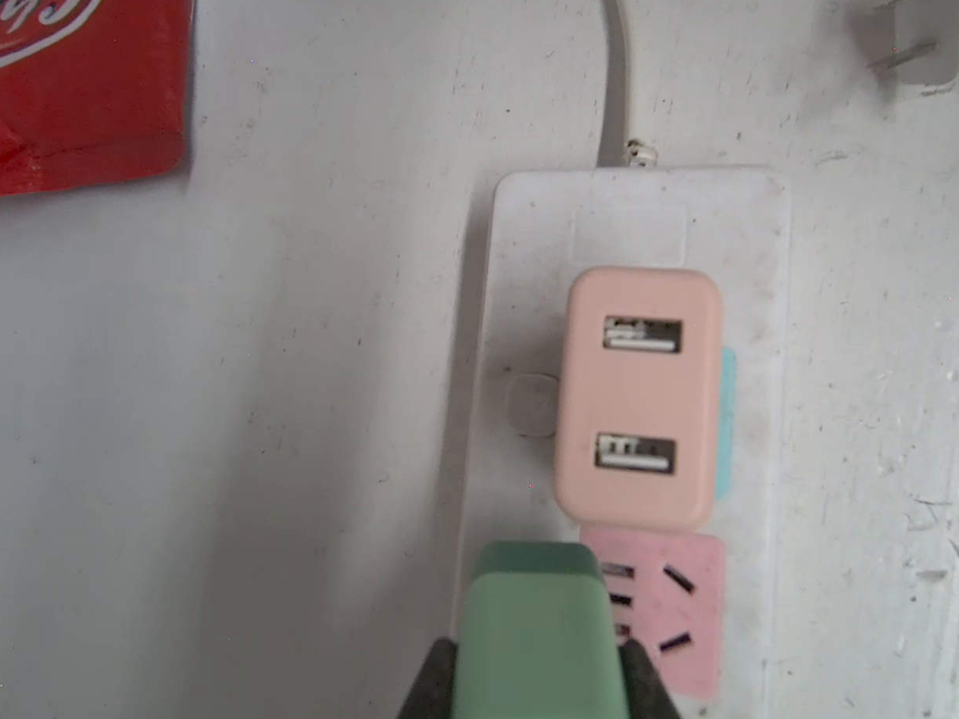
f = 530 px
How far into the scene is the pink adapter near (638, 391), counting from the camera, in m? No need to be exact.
0.09 m.

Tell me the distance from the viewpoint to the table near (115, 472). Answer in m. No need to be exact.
0.21 m.

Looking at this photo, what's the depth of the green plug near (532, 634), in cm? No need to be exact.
8 cm.

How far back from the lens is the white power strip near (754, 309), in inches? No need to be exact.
5 in.

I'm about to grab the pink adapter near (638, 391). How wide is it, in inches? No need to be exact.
1 in.

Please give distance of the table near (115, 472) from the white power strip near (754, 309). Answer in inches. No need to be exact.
9 in.

